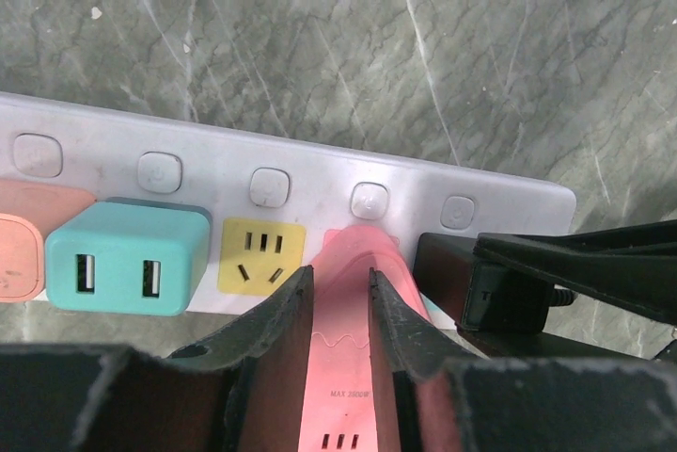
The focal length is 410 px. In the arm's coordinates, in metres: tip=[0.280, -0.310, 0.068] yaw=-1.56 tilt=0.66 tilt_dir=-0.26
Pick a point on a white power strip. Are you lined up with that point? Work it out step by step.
White power strip: at (39, 140)
Where the gripper would land, going straight down: (341, 276)
Gap right in the picture ≈ -0.105 m
Gap up in the picture ≈ 0.047 m
Picture right, in the arm's axes = (cos(yaw), sin(yaw)) = (cos(-1.56), sin(-1.56)) = (0.011, -1.000)
Picture up, in the arm's axes = (-sin(yaw), cos(yaw)) = (1.000, 0.011)
Move = gap right × picture right + gap up × picture up = -0.105 × (0.011, -1.000) + 0.047 × (1.000, 0.011) = (0.046, 0.106) m
Target = tip + move = (0.280, -0.310) + (0.046, 0.106) = (0.326, -0.204) m
Distance to move = √(0.046² + 0.106²) = 0.116 m
Lined up (within 0.02 m)? 0.116 ≥ 0.02, so no
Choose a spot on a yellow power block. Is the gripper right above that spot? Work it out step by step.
Yellow power block: at (260, 244)
Where the gripper would land, going straight down: (341, 276)
Gap right in the picture ≈ -0.029 m
Gap up in the picture ≈ 0.005 m
Picture right, in the arm's axes = (cos(yaw), sin(yaw)) = (cos(-1.56), sin(-1.56)) = (0.011, -1.000)
Picture up, in the arm's axes = (-sin(yaw), cos(yaw)) = (1.000, 0.011)
Move = gap right × picture right + gap up × picture up = -0.029 × (0.011, -1.000) + 0.005 × (1.000, 0.011) = (0.005, 0.029) m
Target = tip + move = (0.280, -0.310) + (0.005, 0.029) = (0.285, -0.281) m
Distance to move = √(0.005² + 0.029²) = 0.029 m
Lined up (within 0.02 m)? 0.029 ≥ 0.02, so no
